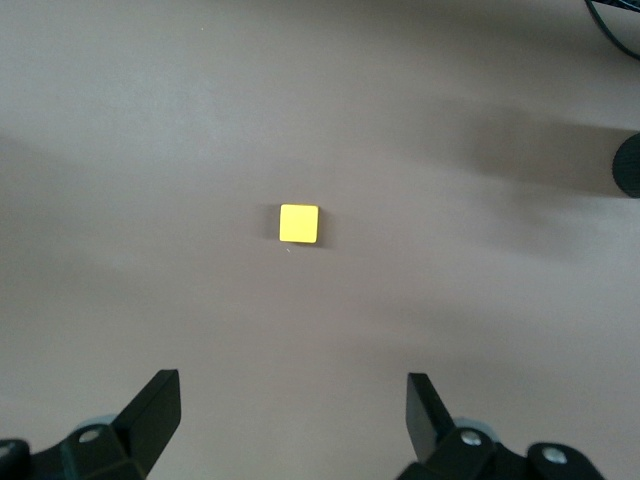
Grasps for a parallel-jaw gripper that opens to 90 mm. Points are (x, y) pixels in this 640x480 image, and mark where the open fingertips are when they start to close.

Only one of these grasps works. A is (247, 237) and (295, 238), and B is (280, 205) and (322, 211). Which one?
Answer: B

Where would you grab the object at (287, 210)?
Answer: [[276, 221], [324, 223]]

